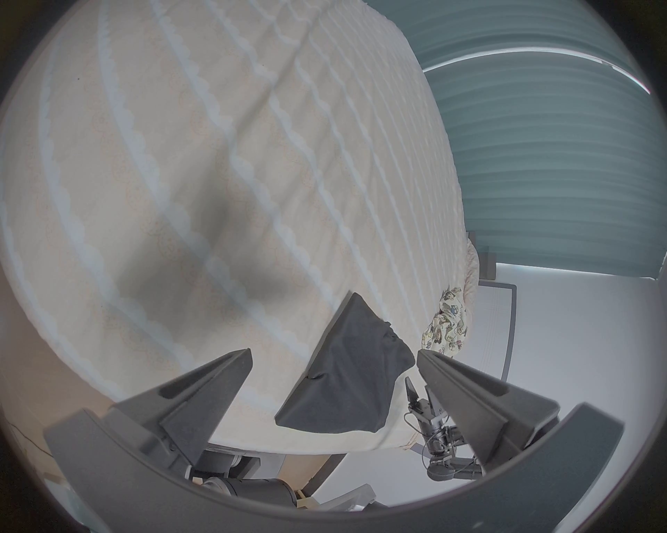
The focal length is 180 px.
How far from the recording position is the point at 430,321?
1.971ft

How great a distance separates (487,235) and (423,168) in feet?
5.011

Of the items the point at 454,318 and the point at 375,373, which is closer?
the point at 375,373

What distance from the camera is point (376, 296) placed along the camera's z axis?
31.6cm

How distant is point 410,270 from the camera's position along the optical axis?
1.372 feet

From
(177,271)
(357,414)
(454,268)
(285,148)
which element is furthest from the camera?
(454,268)

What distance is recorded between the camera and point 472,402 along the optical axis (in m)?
0.045

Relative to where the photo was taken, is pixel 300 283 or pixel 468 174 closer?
pixel 300 283

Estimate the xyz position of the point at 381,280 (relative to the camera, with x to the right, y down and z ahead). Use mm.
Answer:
(89, 25, 324)

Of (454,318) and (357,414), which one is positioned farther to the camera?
(454,318)

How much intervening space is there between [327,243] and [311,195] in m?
0.062

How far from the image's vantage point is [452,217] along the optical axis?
2.563ft

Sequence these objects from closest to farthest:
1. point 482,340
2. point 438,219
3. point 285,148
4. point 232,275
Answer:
point 232,275, point 285,148, point 438,219, point 482,340

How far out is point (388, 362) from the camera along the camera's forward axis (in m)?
0.331

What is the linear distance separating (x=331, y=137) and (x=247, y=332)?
0.859 feet

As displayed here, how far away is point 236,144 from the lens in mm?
134

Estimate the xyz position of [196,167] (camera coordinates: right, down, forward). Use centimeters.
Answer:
(-11.3, -8.3, 11.4)

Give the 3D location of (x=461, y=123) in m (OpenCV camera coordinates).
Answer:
(0.908, -1.022, 0.882)

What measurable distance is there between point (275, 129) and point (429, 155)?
589 millimetres

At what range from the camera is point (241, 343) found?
157mm

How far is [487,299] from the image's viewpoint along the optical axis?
1.234 meters

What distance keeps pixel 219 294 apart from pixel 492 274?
201.8 cm

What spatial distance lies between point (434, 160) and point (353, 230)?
57.8 cm
